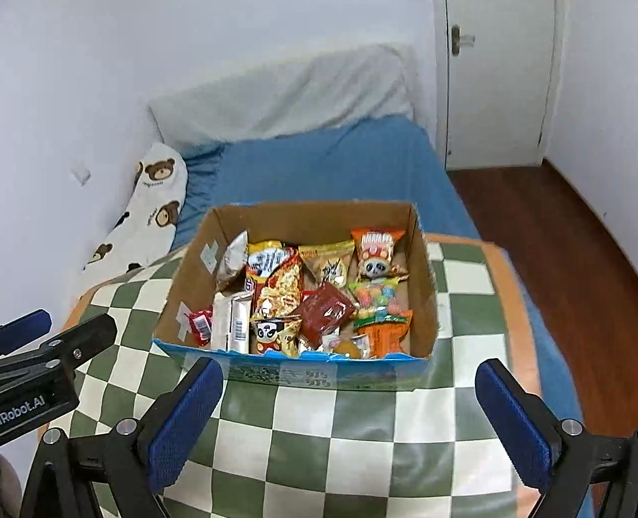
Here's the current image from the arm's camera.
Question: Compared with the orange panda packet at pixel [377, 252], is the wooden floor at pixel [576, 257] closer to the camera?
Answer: No

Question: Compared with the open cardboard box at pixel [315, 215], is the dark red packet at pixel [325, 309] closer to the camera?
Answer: Yes

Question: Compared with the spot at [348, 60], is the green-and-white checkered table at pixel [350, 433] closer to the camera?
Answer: Yes

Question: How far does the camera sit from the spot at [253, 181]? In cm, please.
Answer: About 140 centimeters.

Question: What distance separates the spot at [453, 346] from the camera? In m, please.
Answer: Roughly 0.39 meters.

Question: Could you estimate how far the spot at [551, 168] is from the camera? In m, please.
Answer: Approximately 1.79 meters.

